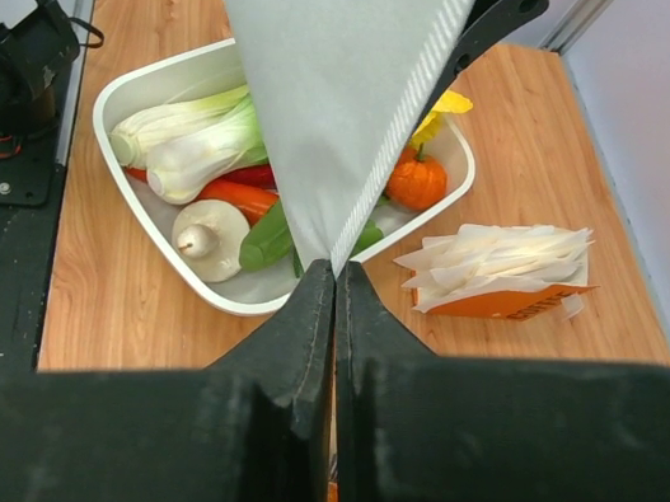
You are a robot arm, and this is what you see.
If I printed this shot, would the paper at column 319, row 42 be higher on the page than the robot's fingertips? yes
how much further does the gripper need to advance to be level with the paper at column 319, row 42 2.0 in
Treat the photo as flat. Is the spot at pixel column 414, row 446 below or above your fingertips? below
